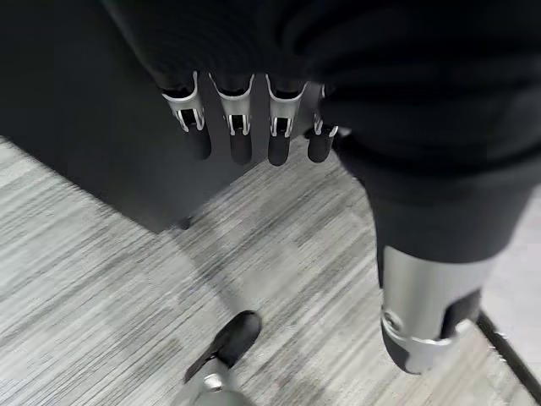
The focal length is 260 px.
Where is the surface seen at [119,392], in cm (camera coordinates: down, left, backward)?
(34.0, 30.6, -51.5)

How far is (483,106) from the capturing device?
4.1cm

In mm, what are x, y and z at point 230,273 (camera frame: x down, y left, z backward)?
(125, 104, -597)

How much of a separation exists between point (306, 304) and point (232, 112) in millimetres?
545

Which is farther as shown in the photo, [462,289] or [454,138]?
[462,289]

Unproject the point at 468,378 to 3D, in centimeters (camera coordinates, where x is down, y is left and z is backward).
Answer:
(39.3, -47.2, -64.5)

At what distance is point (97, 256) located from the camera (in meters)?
0.56

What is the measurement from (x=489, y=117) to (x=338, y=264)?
2.074 ft

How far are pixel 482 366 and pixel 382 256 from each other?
2.762 ft

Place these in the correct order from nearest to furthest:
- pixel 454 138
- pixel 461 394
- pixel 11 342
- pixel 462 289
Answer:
pixel 454 138 < pixel 462 289 < pixel 11 342 < pixel 461 394

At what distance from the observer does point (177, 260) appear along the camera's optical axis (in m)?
0.58

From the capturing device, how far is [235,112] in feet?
0.46

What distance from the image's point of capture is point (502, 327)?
616 mm

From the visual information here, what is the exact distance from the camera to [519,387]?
0.67 m

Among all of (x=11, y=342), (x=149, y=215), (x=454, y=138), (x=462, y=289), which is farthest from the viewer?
(x=11, y=342)

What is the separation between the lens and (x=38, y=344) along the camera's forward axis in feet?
1.66

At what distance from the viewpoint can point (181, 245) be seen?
59.0 centimetres

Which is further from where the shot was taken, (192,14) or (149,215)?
(149,215)

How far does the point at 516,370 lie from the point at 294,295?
0.60 meters

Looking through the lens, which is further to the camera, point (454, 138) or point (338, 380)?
point (338, 380)

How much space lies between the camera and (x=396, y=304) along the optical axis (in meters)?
0.09

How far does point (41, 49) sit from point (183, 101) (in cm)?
4.7

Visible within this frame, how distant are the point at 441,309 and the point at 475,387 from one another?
2.674 ft
